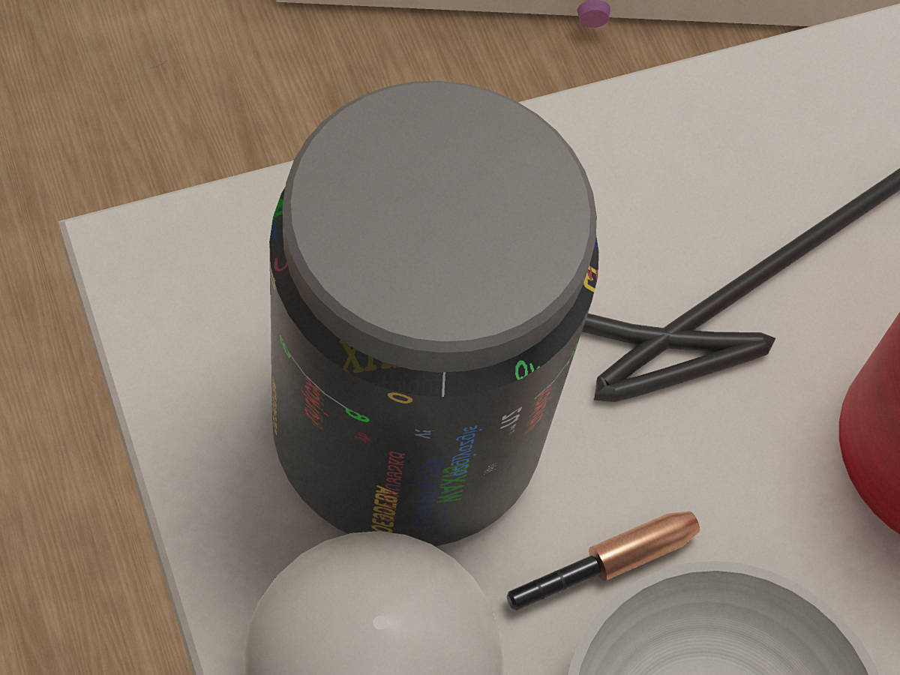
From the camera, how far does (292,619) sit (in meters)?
0.461

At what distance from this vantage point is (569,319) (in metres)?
0.445

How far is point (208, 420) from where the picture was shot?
55.3 cm

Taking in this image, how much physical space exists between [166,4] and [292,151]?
0.590 ft

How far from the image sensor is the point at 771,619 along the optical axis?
0.522 metres

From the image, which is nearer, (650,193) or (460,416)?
(460,416)

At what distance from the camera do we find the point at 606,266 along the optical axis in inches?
23.23

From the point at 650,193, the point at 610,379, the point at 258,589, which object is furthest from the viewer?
the point at 650,193

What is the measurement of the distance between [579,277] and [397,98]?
6.7 cm

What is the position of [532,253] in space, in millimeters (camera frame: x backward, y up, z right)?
(-433, 21, 20)

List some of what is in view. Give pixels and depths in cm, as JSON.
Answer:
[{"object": "plug", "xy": [613, 556], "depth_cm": 53.2}]

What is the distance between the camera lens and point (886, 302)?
0.593 metres

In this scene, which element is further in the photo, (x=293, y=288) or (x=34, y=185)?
(x=34, y=185)

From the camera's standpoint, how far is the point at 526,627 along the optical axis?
20.92 inches

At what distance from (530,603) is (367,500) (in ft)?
0.206

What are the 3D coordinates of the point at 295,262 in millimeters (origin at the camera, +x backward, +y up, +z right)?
(-429, 18, -38)

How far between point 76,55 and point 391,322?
1.096 metres

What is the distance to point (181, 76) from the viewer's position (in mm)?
1451
